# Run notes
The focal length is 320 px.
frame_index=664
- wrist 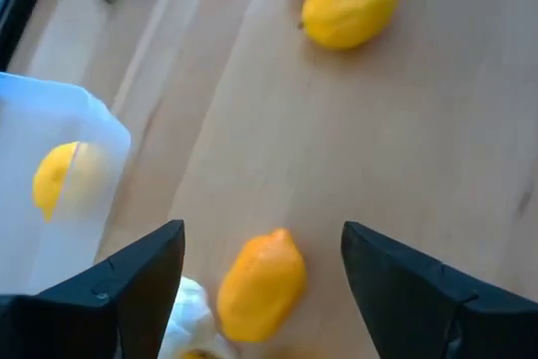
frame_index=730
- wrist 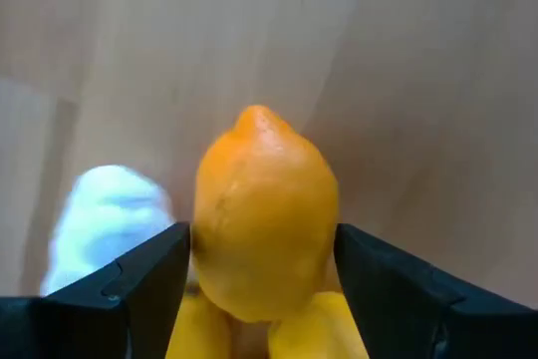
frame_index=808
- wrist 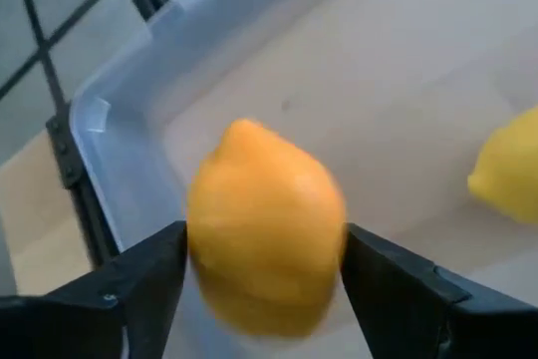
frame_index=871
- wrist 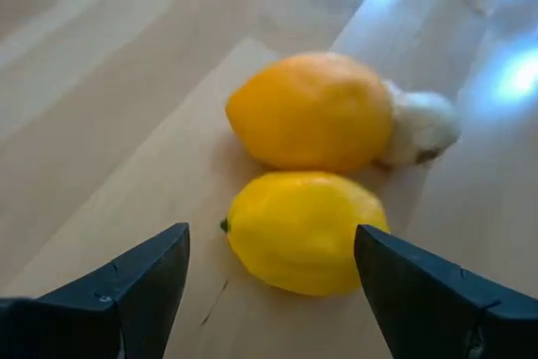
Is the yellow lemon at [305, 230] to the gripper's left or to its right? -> Right for the yellow lemon at [305, 230].
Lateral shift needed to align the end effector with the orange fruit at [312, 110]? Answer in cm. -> For the orange fruit at [312, 110]: 2.1 cm right.
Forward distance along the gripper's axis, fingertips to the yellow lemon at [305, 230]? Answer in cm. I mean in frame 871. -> Approximately 0.6 cm.
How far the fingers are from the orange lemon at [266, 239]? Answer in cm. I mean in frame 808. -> Close to 2.5 cm.
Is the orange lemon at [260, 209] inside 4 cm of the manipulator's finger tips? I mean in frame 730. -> Yes
